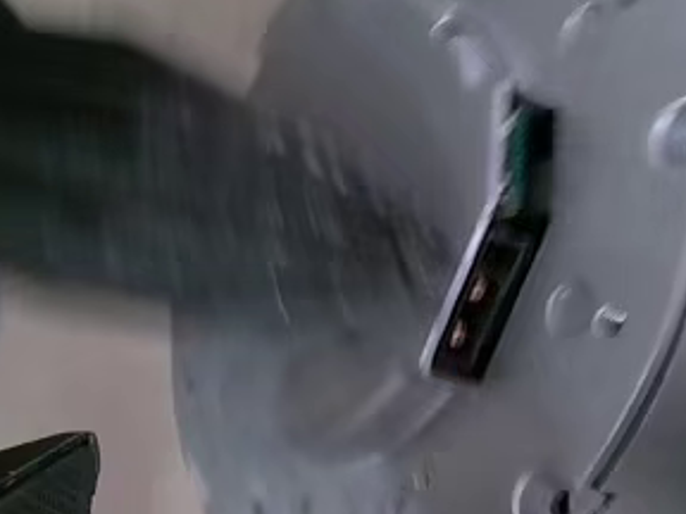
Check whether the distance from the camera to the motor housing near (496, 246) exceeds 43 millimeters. Yes
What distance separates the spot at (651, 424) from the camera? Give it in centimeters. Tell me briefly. The camera is separated from the spot at (651, 424) by 8.8 centimeters.
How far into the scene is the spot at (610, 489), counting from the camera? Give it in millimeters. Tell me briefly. The spot at (610, 489) has a depth from the camera of 89 millimeters.
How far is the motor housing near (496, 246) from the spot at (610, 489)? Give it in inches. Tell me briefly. The distance of the motor housing near (496, 246) from the spot at (610, 489) is about 1.1 inches.
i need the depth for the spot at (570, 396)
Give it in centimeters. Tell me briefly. The spot at (570, 396) has a depth from the camera of 9.1 centimeters.
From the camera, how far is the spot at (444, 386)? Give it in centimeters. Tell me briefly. The depth of the spot at (444, 386) is 9.9 centimeters.
